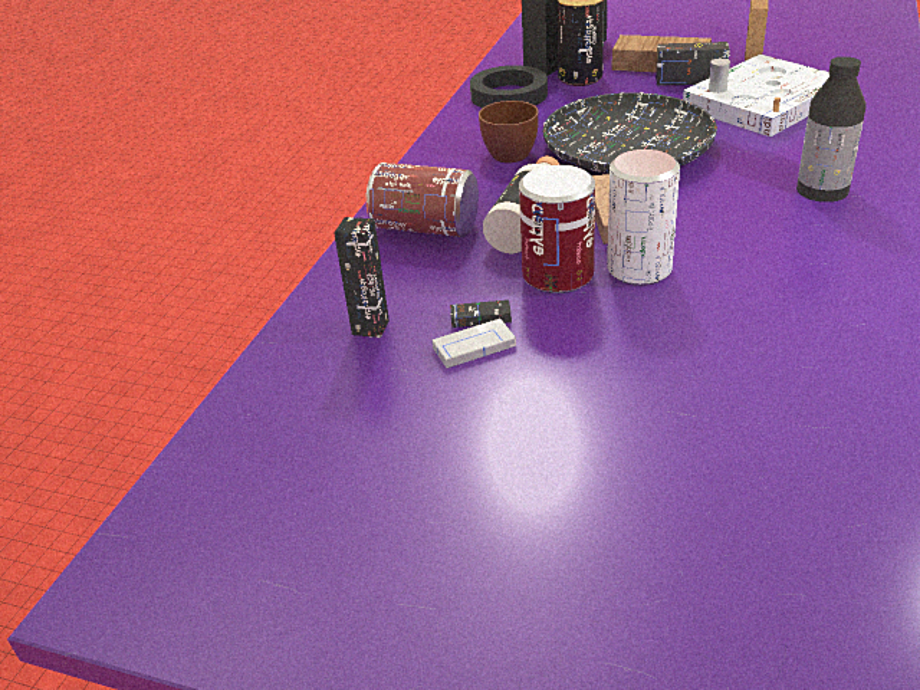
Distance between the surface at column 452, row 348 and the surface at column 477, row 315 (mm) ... 55 millimetres
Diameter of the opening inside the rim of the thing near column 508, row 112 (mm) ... 71 millimetres
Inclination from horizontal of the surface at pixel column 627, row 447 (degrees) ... 0 deg
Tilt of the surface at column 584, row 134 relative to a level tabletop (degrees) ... 2 deg
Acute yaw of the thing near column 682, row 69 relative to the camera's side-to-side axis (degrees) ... 7 deg
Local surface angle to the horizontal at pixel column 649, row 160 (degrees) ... 0 deg
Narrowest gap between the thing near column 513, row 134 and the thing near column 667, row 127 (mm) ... 8 millimetres
